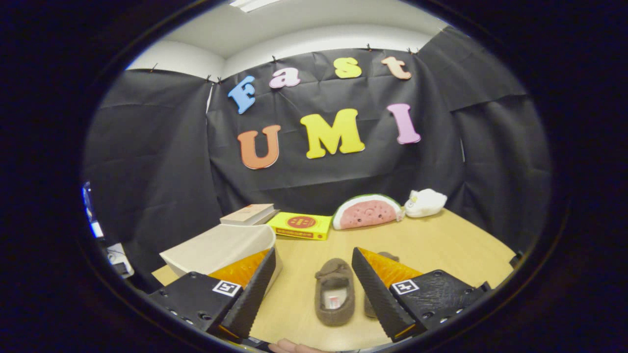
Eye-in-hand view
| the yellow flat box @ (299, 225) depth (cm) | 59.4 |
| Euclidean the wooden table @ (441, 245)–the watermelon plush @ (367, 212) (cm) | 33.8 |
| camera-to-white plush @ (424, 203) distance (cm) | 54.6 |
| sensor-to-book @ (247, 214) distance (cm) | 64.4 |
